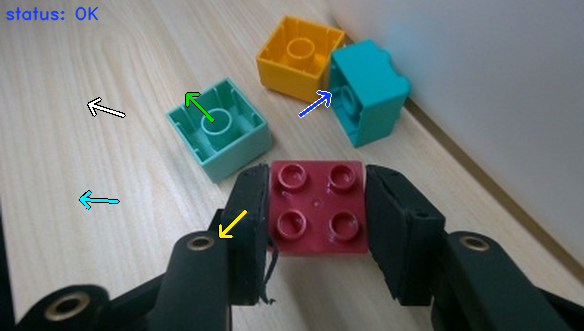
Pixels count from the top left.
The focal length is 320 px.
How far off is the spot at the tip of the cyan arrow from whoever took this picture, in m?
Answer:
About 0.144 meters.
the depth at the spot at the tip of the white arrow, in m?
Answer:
About 0.169 meters.
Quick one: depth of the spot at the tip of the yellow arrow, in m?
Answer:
About 0.069 meters.
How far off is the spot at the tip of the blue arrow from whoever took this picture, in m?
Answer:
About 0.156 meters.
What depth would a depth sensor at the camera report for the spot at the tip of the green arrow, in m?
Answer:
About 0.168 meters.
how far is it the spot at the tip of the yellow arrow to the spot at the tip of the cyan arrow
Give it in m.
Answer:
About 0.110 meters.
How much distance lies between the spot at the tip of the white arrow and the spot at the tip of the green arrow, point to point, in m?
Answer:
About 0.053 meters.
